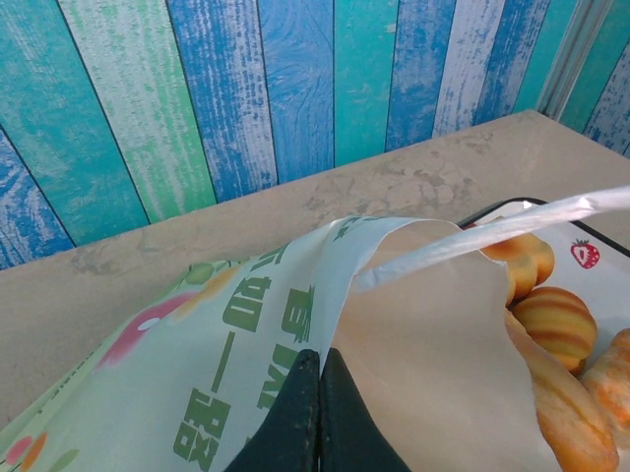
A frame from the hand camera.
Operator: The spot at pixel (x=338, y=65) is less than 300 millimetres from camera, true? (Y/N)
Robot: N
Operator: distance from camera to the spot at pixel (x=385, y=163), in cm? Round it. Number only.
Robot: 59
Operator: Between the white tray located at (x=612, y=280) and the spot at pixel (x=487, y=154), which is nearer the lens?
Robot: white tray located at (x=612, y=280)
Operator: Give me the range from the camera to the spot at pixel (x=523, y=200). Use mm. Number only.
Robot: 501
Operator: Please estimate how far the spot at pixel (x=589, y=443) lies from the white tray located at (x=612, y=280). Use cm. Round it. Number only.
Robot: 22
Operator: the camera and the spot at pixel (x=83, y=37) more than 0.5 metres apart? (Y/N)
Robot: N
